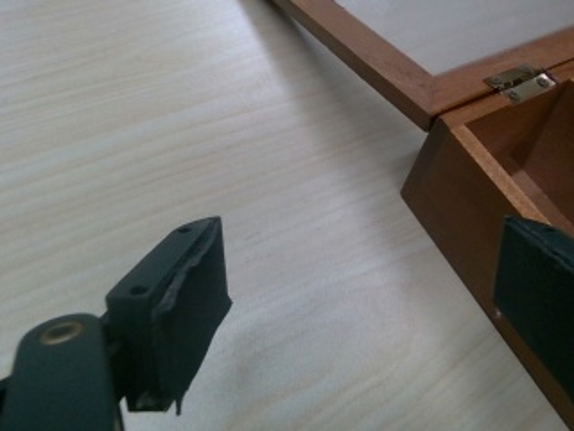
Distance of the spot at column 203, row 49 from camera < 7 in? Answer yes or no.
no
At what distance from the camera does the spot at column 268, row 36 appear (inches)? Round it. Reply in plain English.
The distance between the lens and the spot at column 268, row 36 is 9 in.
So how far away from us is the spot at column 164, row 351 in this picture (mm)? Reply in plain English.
From where the picture was taken, the spot at column 164, row 351 is about 69 mm away.
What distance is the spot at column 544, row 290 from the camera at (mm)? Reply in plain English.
The spot at column 544, row 290 is at a depth of 73 mm.
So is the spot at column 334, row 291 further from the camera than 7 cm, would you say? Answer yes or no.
yes
